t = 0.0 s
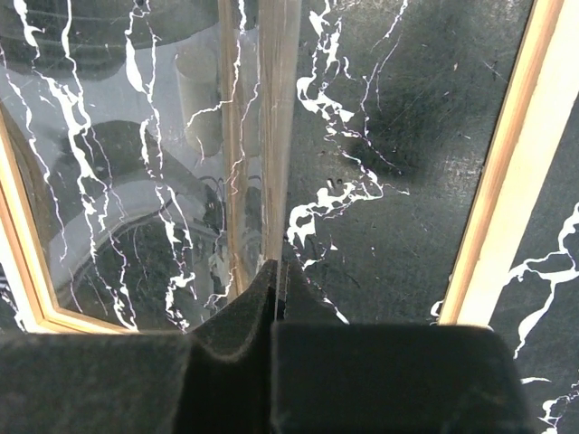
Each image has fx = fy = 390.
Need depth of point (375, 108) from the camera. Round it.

approx. 18cm

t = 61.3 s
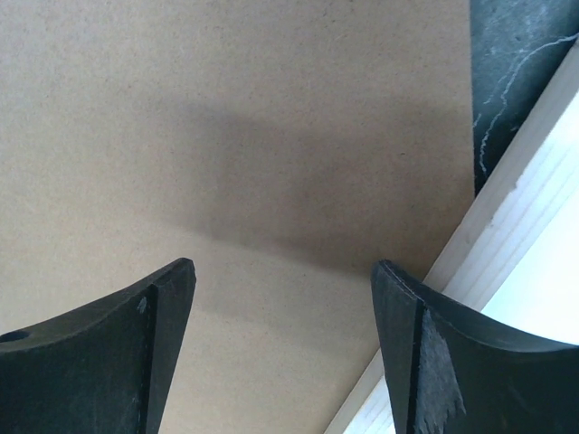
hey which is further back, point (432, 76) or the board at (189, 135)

the board at (189, 135)

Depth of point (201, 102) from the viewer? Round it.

approx. 15cm

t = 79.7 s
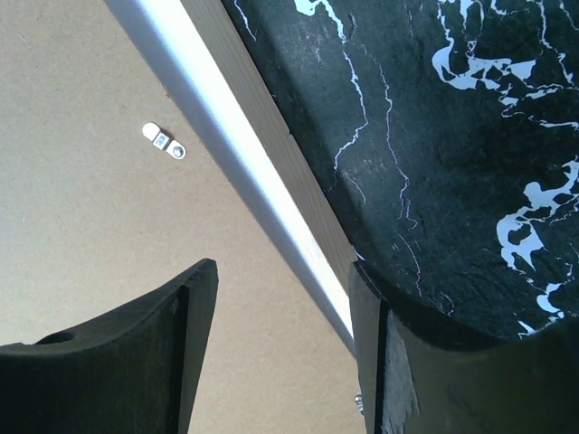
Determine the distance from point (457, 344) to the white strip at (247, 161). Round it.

approx. 16cm

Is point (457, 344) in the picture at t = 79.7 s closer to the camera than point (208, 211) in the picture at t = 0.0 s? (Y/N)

Y

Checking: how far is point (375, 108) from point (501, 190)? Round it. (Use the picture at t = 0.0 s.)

approx. 7cm

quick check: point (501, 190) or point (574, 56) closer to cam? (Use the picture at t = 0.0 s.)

point (574, 56)

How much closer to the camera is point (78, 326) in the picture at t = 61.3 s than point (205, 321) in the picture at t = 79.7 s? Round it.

5cm

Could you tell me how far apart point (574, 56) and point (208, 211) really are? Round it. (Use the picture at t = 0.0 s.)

approx. 19cm

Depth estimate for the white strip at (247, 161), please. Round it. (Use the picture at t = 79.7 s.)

approx. 21cm

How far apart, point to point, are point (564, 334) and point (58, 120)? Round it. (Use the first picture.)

approx. 32cm

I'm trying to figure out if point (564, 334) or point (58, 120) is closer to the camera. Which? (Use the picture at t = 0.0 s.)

point (564, 334)

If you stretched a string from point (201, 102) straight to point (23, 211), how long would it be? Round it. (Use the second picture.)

approx. 12cm

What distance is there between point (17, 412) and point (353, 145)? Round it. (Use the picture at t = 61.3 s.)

approx. 11cm

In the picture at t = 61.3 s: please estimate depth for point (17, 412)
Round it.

approx. 6cm

